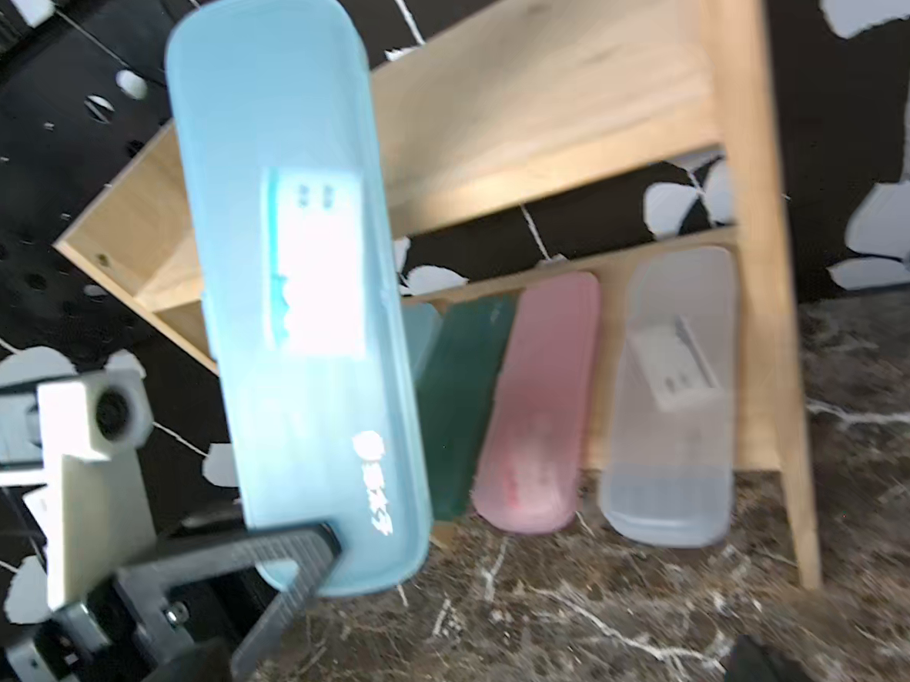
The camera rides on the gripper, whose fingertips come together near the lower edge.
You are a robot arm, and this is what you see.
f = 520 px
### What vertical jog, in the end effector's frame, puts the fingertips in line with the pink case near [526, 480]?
down: 13.4 cm

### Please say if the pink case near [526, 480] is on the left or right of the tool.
right

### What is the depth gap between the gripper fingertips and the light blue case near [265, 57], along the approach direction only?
14.9 cm

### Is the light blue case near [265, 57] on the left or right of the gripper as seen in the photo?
left

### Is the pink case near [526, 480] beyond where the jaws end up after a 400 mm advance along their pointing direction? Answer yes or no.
no

